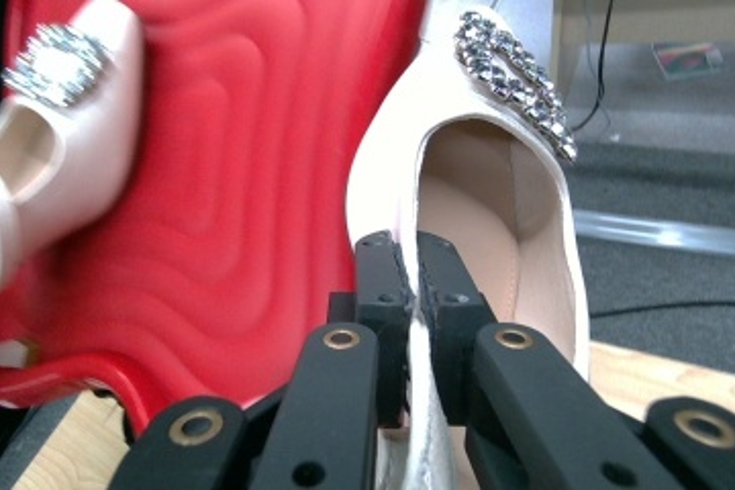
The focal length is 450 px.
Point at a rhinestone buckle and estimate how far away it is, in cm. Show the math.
Position in the image: (54, 76)
Edges: (33, 98), (83, 36)
Size in pixels = √((83 − 33)² + (98 − 36)²) = 80 px
True size ≈ 3.9 cm
Depth = focal length × true size / size in pixels = 450 × 3.9 / 80 = 21.9 cm
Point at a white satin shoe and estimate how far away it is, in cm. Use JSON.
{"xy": [86, 54], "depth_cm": 21.5}
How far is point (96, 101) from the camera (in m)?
0.214
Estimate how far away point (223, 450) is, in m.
0.052
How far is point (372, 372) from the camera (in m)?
0.065
